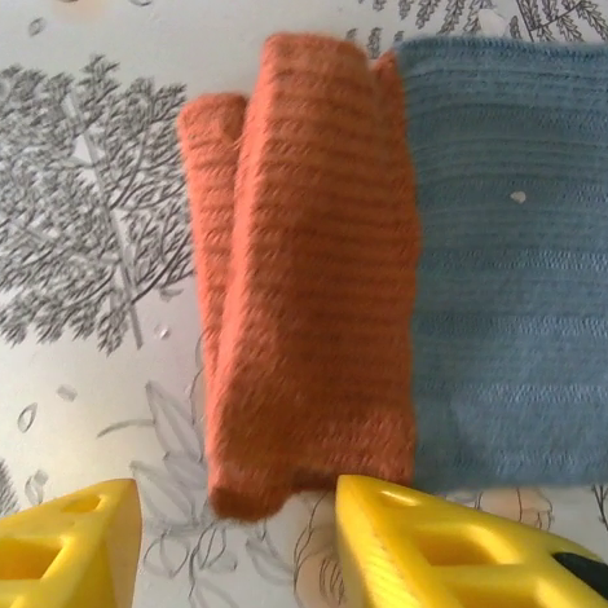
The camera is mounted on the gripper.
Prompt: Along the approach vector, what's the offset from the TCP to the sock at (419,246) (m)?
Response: Approximately 0.028m

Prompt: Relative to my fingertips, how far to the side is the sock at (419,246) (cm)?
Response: 3.7cm to the right

